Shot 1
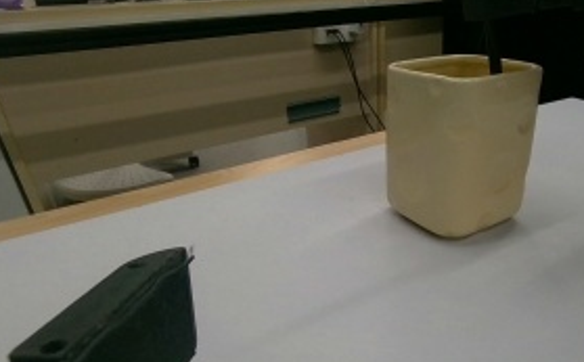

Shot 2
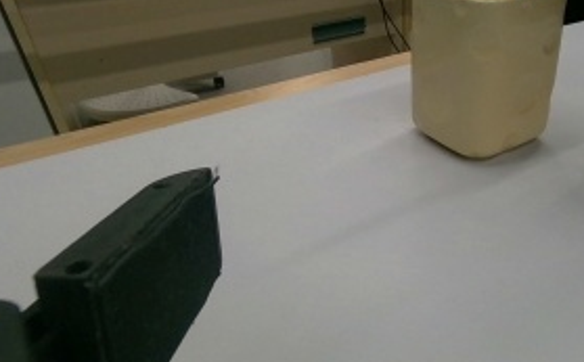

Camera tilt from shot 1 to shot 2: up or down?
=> down
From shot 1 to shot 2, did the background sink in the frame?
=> no
